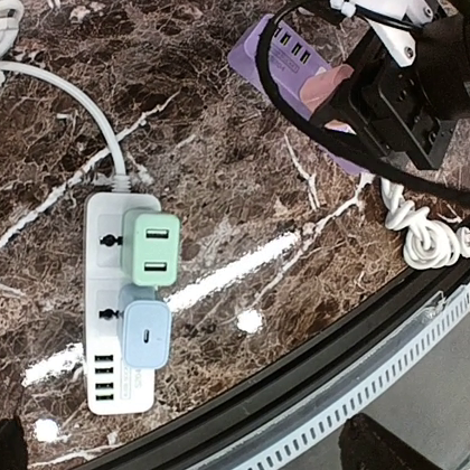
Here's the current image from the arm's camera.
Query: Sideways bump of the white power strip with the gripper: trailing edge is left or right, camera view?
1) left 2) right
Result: 2
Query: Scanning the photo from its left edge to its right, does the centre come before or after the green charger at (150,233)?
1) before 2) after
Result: 2
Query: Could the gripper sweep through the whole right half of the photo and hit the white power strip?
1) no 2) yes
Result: 1
